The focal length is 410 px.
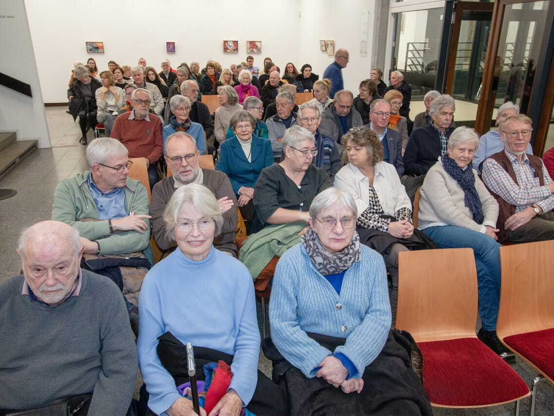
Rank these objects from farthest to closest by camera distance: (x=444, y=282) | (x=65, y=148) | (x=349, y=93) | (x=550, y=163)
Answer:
(x=65, y=148)
(x=349, y=93)
(x=550, y=163)
(x=444, y=282)

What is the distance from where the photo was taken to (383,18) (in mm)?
9029

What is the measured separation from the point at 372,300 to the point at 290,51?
48.5 ft

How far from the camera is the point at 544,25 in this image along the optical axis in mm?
4819

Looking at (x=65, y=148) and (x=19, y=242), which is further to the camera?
(x=65, y=148)

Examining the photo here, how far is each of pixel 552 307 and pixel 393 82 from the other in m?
5.28

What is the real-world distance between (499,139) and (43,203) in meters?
5.17

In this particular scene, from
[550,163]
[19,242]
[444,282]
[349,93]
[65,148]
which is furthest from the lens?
[65,148]

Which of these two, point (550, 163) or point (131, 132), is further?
point (131, 132)

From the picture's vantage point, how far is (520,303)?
2166mm

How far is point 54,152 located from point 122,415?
23.4 ft

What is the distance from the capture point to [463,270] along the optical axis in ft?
6.88

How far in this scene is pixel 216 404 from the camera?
157cm

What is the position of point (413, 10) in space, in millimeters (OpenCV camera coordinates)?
(2719, -3919, 7996)

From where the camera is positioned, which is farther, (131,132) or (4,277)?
(131,132)

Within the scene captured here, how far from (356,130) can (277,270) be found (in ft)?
4.91

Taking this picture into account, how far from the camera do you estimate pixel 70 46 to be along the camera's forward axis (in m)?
13.4

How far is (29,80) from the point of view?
750cm

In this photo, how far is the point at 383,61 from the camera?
9.28m

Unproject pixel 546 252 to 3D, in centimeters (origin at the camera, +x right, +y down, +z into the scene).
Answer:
(148, 25, 218)

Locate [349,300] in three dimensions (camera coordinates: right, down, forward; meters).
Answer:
(0.32, 0.41, 1.80)

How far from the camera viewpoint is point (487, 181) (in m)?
3.07

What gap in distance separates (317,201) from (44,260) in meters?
1.13
